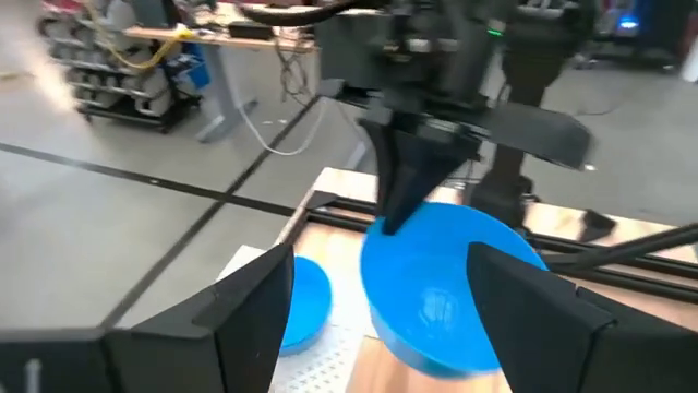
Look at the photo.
<question>What depth would a depth sensor at the camera report for pixel (422,312)?</question>
<answer>The camera depth at pixel (422,312) is 236 mm.</answer>
<question>From where the camera sits, does pixel (623,115) lie nearer than pixel (423,292)? Answer yes or no.</question>
<answer>no</answer>
<question>Camera distance of pixel (218,234)?</question>
<answer>The distance from the camera to pixel (218,234) comes out to 2004 mm.</answer>
<question>Say whether pixel (489,35) sits closer to the lens than pixel (621,317) does. Answer yes or no.</question>
<answer>no</answer>
